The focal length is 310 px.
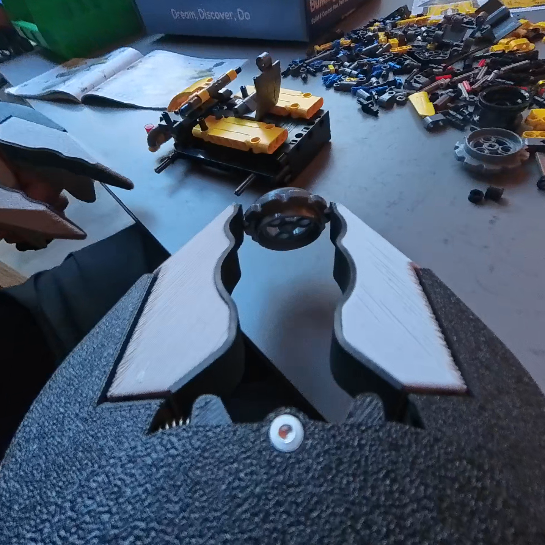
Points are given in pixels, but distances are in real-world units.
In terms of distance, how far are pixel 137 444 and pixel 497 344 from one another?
7.8cm

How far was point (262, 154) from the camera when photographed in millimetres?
204

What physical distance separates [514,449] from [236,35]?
0.49 metres

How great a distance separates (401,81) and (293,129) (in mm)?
136

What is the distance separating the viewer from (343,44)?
31.4 centimetres

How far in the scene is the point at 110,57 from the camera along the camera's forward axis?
16.40 inches

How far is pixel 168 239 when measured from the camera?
0.20m

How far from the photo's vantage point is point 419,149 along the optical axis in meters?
0.20

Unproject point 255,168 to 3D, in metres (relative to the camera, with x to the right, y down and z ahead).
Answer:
(-0.011, -0.072, 0.200)

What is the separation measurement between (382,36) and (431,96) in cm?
13.8

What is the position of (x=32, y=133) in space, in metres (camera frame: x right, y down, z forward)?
(-0.167, -0.100, 0.214)

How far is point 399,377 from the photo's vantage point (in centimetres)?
6.6

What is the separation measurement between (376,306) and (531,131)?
197 mm

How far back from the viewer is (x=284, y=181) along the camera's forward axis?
0.20 meters

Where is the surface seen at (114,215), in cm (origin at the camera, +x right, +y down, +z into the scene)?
(-67.8, -26.5, 134.7)

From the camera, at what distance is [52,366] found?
0.846 ft

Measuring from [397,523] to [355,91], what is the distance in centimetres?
29.9

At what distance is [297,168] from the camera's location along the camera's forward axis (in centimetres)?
20.4
